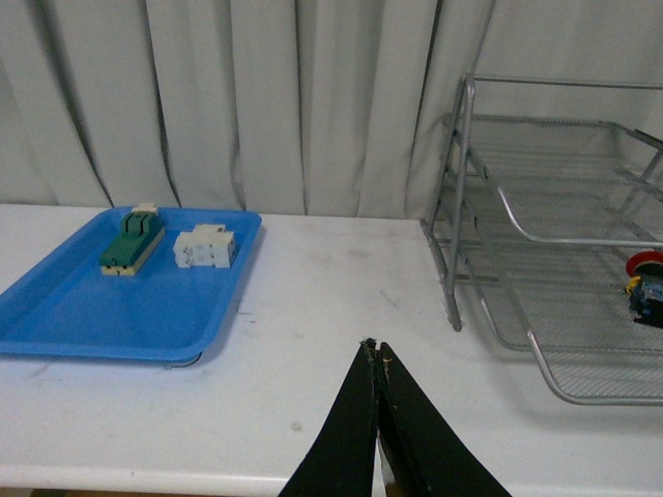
Give me the depth of the spot at (450, 292). [cm] Round it. Spell it out.
fifty-three centimetres
Report the depth value at the rack located at (456, 259). [cm] Round it. Spell it out.
fifty-two centimetres
what depth is the spot at (380, 240) at
[cm] Round it. Spell it out.
sixty-seven centimetres
Of the spot at (444, 465) and the spot at (251, 236), which lies nearer to the camera?
the spot at (444, 465)
How far into the scene is the spot at (76, 243), counting from the camera, in cm? Round it. Spell it out.
fifty-nine centimetres
